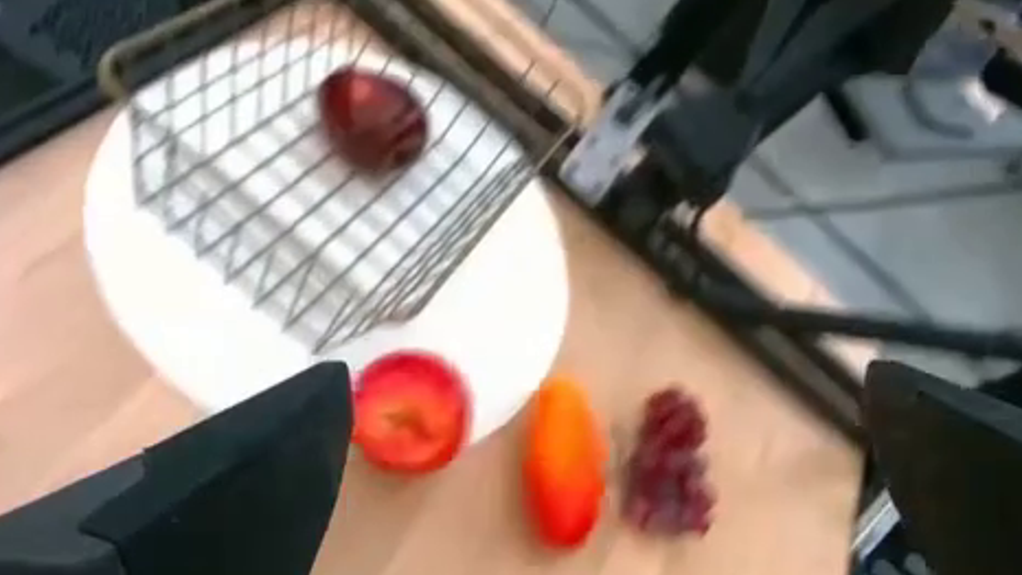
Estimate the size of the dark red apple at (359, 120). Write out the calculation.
True span: about 7.6 cm
Opposite edges: (323, 120), (426, 120)
Apparent span = 426 - 323 = 103 px
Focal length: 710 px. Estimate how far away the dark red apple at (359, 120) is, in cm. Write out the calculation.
Distance from the camera = focal length * true span / apparent span = 710 * 7.6 / 103 = 52.4 cm
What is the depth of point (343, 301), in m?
0.517
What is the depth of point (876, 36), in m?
0.262
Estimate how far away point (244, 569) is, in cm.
7.5
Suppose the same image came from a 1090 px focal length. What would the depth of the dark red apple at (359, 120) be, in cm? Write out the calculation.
Distance from the camera = focal length * true span / apparent span = 1090 * 7.6 / 103 = 80.4 cm
